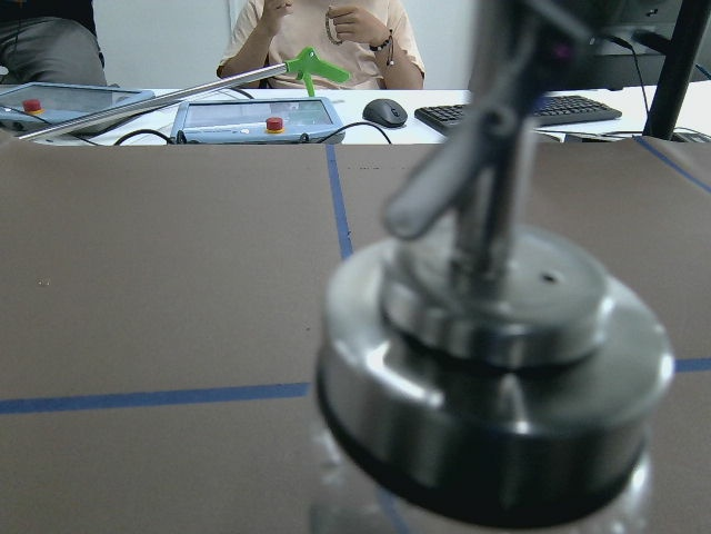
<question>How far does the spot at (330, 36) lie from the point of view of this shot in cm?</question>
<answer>Roughly 138.2 centimeters</answer>
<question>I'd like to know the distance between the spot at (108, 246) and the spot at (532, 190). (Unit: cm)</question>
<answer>Roughly 40.2 centimeters</answer>
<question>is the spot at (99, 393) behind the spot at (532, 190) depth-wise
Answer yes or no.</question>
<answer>No</answer>
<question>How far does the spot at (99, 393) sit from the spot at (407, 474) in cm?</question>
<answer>Roughly 19.9 centimeters</answer>
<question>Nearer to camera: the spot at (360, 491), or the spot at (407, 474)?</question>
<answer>The spot at (407, 474)</answer>
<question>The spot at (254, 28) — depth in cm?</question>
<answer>Roughly 130.3 centimeters</answer>
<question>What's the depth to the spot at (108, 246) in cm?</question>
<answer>Roughly 40.7 centimeters</answer>
